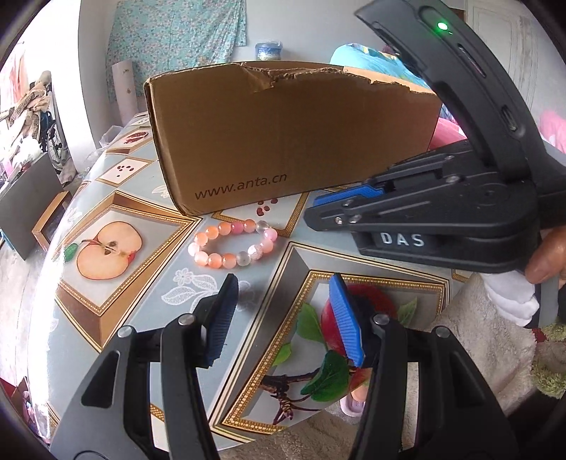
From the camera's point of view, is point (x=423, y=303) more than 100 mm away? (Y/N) Y
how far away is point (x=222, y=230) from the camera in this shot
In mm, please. 156
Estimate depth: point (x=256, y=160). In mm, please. 159
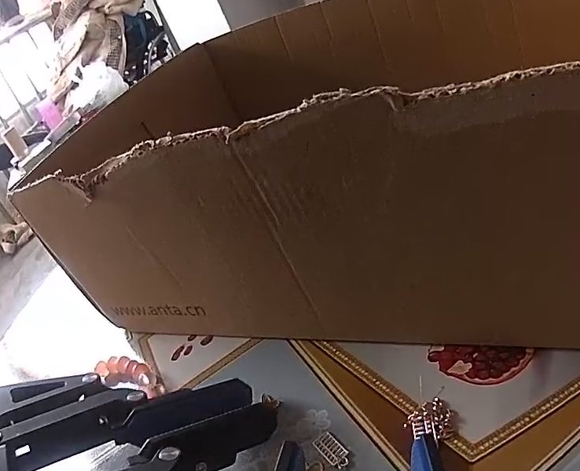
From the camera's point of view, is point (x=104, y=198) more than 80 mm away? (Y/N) Y
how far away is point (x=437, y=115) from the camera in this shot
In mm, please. 124
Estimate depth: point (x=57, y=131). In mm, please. 1573
